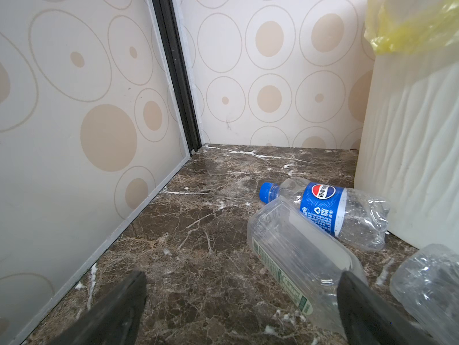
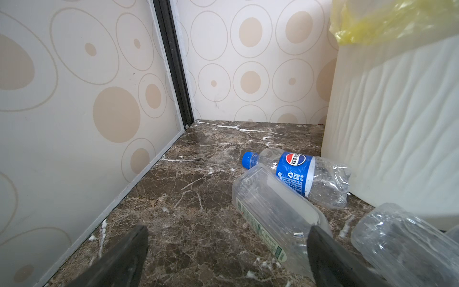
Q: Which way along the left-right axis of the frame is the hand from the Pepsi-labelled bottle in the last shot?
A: Left.
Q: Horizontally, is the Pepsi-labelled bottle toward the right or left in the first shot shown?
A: Right.
